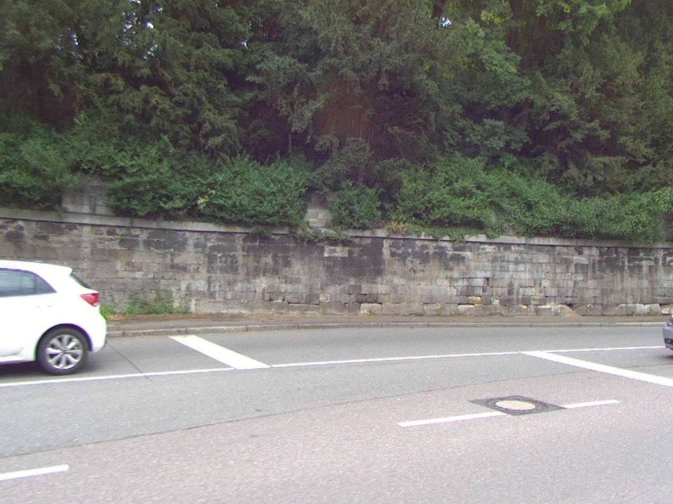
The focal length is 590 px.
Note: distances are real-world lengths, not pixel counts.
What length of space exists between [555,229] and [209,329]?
1082 cm

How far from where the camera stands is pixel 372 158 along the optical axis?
678 inches

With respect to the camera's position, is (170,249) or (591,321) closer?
(170,249)

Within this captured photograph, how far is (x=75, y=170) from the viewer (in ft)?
43.4

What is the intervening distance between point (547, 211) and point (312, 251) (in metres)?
6.98

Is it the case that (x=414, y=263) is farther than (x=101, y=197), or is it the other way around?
(x=414, y=263)

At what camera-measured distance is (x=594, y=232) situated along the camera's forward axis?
17.7 metres

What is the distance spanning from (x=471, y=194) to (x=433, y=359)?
823cm

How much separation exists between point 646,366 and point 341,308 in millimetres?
7911

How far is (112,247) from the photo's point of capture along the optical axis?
45.7ft

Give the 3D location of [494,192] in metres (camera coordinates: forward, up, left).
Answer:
(16.98, 1.61, -4.48)

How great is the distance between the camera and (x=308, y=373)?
814 cm

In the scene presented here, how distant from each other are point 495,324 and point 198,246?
753cm

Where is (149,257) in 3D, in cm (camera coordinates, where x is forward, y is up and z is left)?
(1429, -12, 449)

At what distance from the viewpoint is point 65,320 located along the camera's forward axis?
7.83 meters

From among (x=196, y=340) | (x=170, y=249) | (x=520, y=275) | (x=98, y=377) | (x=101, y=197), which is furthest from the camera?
(x=520, y=275)

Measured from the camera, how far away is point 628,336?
42.1 feet

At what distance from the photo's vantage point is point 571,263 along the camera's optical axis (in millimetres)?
17674

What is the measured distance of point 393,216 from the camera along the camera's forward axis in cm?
1628

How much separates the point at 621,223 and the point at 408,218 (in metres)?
6.29

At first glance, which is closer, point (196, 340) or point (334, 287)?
point (196, 340)

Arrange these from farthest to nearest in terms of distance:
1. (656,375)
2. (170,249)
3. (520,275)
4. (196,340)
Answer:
1. (520,275)
2. (170,249)
3. (196,340)
4. (656,375)

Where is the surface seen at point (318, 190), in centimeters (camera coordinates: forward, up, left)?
(1529, 152, 47)
